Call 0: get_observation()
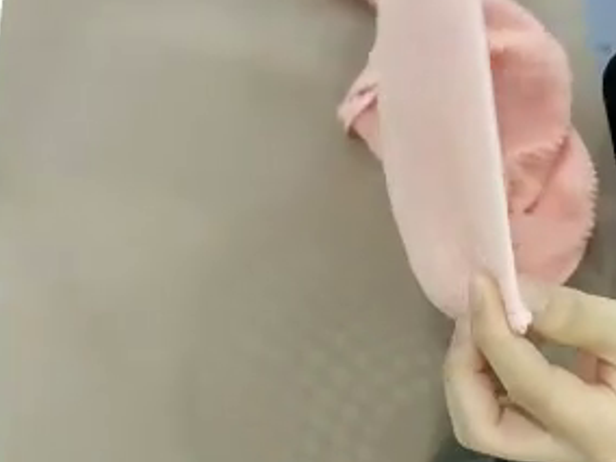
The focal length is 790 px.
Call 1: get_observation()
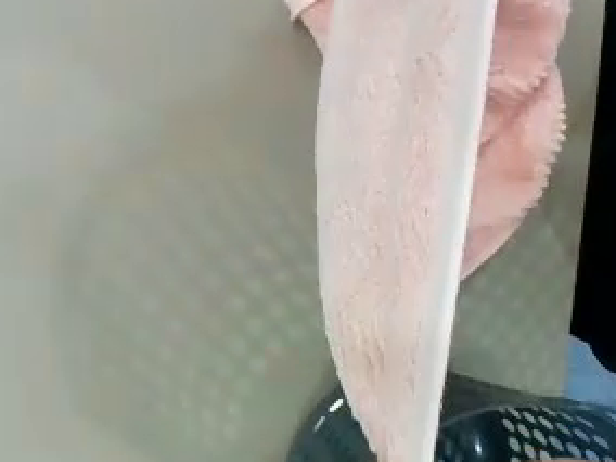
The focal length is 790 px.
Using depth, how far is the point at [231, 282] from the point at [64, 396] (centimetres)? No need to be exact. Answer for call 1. 15 centimetres
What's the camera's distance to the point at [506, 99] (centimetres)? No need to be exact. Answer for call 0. 71 centimetres
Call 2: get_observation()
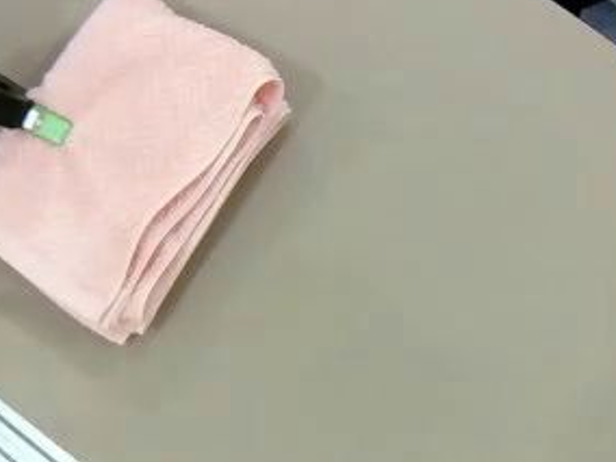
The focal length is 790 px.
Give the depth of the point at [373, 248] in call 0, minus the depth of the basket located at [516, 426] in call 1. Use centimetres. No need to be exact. 24 centimetres
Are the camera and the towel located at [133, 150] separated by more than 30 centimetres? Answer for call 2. yes
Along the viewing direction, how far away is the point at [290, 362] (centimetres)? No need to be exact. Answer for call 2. 66 centimetres
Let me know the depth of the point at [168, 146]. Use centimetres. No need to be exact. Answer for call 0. 67 centimetres
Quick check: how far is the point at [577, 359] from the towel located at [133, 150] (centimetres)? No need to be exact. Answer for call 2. 42 centimetres
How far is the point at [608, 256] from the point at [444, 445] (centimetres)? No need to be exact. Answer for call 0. 26 centimetres
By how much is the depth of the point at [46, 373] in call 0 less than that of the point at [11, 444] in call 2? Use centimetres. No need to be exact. 21 centimetres
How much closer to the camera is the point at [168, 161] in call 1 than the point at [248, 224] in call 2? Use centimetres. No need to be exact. 11 centimetres
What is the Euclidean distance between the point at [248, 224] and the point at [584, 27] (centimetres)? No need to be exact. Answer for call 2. 37 centimetres
